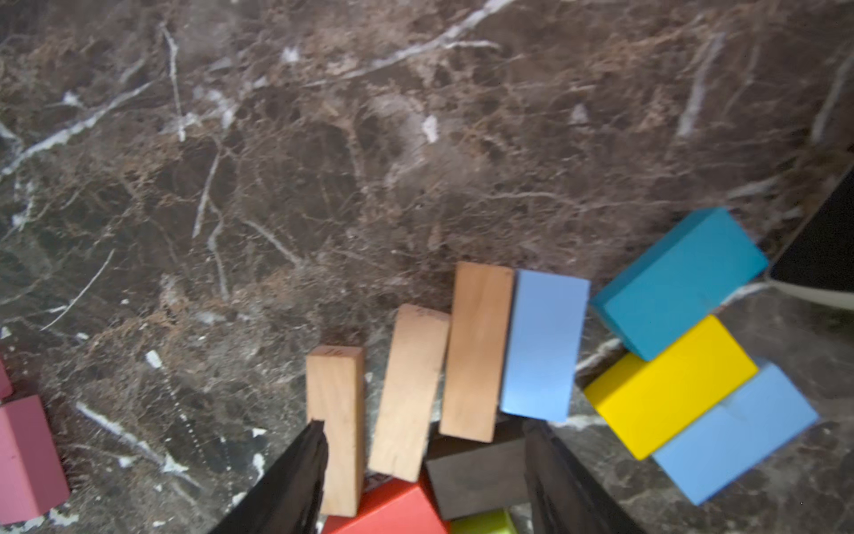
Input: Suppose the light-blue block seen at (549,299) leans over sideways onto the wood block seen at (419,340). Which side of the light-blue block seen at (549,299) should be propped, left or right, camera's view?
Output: Left
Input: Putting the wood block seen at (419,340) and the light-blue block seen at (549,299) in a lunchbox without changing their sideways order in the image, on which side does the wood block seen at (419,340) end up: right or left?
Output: Left
